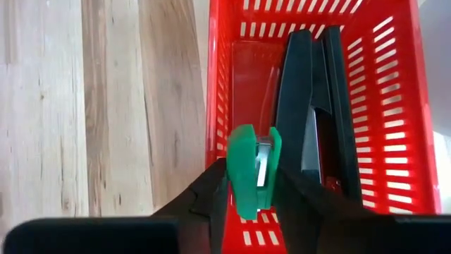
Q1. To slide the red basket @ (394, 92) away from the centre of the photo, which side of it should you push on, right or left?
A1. left

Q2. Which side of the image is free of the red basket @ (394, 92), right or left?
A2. left

